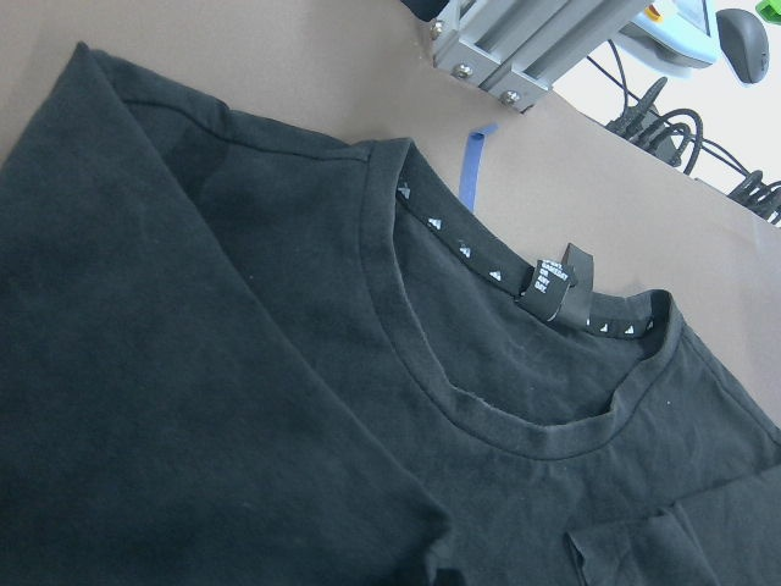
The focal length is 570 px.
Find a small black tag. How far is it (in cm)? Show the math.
Position in the image: (541, 299)
Opposite edges: (532, 279), (564, 297)
Size in the image = √((564 − 532)² + (297 − 279)²) = 37 px
Actual size ≈ 2.0 cm
Distance from the camera = focal length × actual size ÷ size in the image = 570 × 2.0 ÷ 37 = 30.8 cm
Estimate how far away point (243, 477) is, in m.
0.191
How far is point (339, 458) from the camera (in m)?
0.208
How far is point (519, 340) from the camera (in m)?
0.281
